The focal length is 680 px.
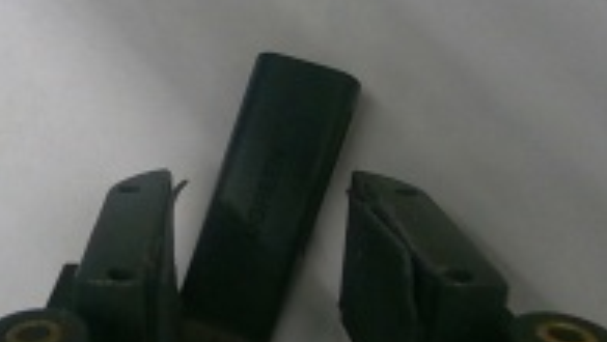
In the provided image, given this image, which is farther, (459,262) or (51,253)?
(51,253)

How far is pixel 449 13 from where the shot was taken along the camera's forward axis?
0.128m

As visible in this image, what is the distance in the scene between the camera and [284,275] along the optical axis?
10.8 cm

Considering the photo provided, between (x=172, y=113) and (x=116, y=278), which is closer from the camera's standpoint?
(x=116, y=278)

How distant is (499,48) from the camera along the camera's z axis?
127 mm

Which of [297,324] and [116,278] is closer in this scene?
[116,278]

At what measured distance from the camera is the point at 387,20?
0.418 feet

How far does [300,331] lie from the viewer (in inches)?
4.50

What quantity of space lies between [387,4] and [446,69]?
0.64 inches

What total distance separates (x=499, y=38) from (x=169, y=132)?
0.200ft

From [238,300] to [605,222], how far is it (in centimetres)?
6.2

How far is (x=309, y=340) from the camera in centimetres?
11.4

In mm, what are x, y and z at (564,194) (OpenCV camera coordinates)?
(43, 4, 121)

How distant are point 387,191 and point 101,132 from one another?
2.13 inches

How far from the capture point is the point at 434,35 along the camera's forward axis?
5.00 inches

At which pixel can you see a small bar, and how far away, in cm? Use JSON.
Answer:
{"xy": [266, 222], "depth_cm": 11.0}

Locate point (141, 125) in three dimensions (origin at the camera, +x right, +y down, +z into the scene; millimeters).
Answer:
(-30, -8, 122)

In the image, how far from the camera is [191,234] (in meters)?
0.118
